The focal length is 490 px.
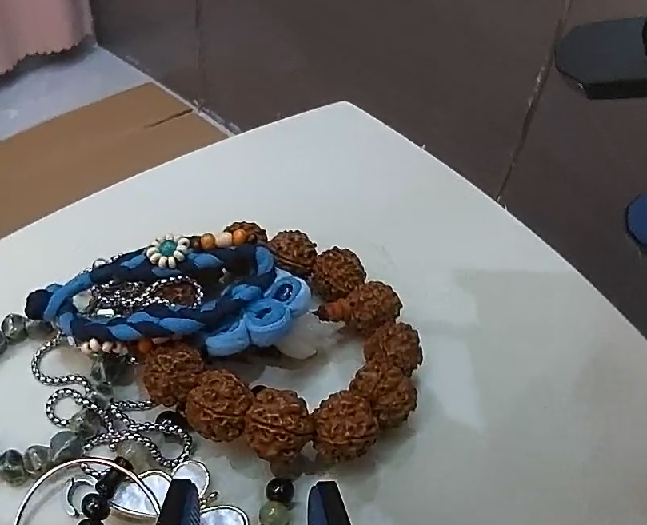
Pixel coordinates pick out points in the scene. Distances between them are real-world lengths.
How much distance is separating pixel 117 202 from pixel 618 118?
0.494 m

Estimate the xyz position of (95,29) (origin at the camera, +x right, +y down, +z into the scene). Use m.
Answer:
(-0.713, -0.830, 1.410)

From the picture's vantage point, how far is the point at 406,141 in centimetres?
25.7

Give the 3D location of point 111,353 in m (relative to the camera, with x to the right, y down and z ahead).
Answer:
(-0.065, 0.027, 0.140)

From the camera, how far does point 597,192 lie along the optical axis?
0.502 m

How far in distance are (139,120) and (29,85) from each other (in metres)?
0.506

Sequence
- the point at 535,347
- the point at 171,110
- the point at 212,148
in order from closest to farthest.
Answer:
1. the point at 535,347
2. the point at 212,148
3. the point at 171,110

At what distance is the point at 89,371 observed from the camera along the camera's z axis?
144 millimetres

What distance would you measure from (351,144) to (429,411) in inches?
5.76

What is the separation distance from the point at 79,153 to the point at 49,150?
85 mm

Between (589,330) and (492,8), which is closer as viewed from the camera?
(589,330)

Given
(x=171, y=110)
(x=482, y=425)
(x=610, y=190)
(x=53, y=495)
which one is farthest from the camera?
(x=171, y=110)

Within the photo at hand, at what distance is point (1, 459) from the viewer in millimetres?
112

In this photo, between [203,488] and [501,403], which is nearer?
[203,488]

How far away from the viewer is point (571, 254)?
1.838 feet

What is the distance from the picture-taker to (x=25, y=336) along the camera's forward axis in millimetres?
149

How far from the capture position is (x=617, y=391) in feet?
0.536

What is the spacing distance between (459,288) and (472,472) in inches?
2.90

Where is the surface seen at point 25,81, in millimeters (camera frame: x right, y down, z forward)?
(-877, -620, 1262)

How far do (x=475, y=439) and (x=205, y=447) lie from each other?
0.085 meters

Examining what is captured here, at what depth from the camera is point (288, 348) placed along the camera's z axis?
0.149 m

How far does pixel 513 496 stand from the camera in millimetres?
132

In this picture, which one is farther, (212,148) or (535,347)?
(212,148)
